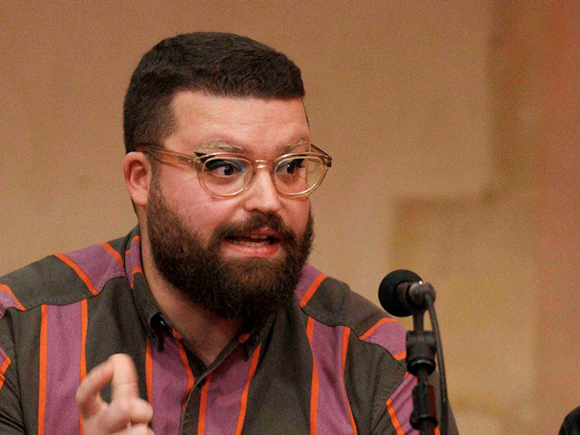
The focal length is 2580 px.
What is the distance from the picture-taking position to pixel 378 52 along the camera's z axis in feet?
28.4

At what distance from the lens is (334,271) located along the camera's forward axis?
863 cm

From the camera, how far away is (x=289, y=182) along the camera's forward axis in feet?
15.4

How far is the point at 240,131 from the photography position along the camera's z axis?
4.60 meters

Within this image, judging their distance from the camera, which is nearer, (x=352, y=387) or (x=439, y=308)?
(x=352, y=387)

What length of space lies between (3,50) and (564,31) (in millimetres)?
1974

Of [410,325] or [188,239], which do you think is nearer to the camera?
[188,239]

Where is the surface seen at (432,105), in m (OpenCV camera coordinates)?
(0.48, -0.38, 8.74)

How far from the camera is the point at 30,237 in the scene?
8.15m

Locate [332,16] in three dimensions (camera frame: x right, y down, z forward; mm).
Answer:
(139, -663, 8540)

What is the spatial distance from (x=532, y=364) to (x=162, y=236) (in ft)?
14.2

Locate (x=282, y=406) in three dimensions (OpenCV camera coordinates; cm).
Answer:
(-1, 36, 487)

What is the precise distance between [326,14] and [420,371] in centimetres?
471

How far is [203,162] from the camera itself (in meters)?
4.59

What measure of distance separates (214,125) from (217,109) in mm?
47

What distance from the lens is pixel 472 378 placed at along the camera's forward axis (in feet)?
29.3

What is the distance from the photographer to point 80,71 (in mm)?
8178

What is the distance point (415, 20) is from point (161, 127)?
404 cm

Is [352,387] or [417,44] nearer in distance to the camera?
[352,387]

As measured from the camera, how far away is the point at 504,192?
29.1ft

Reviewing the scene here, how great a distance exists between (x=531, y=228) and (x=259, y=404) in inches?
164
